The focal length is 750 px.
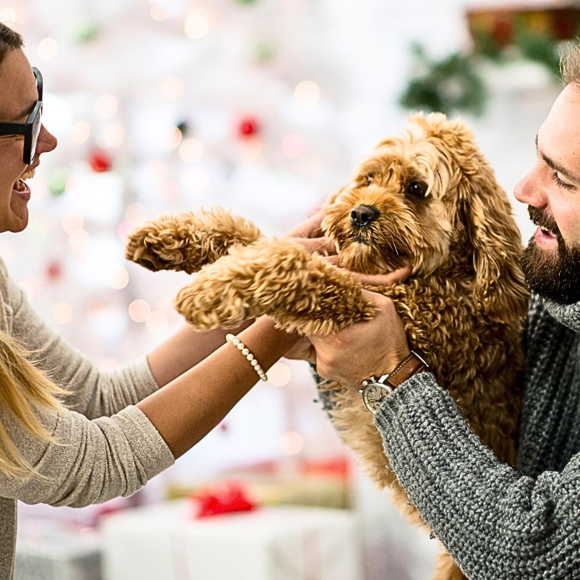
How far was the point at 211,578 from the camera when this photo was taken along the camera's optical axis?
2.98 m

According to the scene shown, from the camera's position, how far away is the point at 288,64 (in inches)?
145

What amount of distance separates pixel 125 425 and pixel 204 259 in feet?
1.20

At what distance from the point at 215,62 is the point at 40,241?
1.40m

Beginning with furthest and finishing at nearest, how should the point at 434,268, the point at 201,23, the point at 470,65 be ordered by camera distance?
the point at 201,23 → the point at 470,65 → the point at 434,268

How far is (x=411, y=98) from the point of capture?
9.81 feet

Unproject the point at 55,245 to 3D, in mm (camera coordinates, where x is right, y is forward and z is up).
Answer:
(-1308, 4156, 247)

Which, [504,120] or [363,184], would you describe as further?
[504,120]

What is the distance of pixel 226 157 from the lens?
382 cm

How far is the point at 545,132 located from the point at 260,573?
2.16 metres

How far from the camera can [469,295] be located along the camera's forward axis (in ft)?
4.74

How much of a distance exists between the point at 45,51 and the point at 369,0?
180 centimetres

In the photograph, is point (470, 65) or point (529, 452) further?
point (470, 65)

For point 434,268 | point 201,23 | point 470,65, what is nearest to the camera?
point 434,268

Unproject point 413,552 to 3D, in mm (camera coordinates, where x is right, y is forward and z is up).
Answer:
(532, 3211, -1128)

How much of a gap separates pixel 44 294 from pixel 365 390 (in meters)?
3.28

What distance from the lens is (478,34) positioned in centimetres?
301

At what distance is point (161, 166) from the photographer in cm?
398

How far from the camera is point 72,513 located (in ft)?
13.2

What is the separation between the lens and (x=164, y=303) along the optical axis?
4.02 m

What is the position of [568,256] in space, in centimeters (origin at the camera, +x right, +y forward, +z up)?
(47, 126, 6)

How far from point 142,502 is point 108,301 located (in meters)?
1.13
